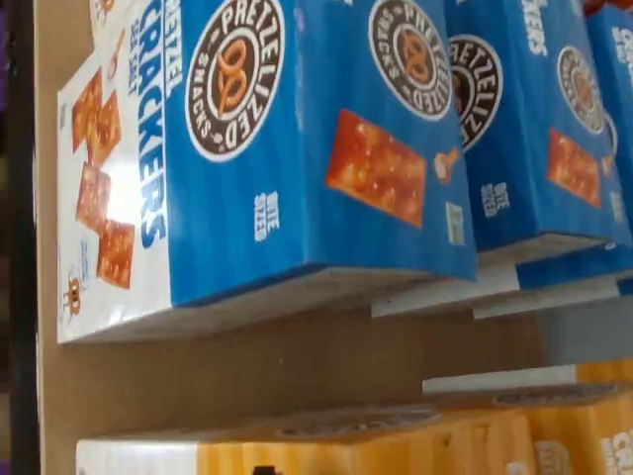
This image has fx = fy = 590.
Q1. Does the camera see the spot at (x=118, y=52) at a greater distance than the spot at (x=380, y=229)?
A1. Yes.

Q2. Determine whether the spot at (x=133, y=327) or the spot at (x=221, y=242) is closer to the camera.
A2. spot at (x=221, y=242)

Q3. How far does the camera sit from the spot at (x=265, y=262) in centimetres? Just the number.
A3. 16.6

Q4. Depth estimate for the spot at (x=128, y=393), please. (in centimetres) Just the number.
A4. 32.4

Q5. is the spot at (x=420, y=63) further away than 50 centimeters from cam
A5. No.

